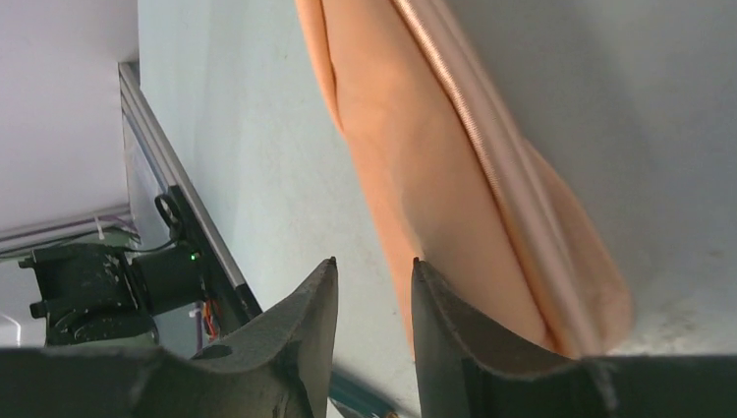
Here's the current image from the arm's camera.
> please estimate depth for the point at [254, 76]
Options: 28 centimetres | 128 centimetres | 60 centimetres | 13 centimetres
28 centimetres
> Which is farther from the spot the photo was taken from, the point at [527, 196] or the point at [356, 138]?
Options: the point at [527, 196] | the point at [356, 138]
the point at [356, 138]
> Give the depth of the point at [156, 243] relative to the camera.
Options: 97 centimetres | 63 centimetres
63 centimetres
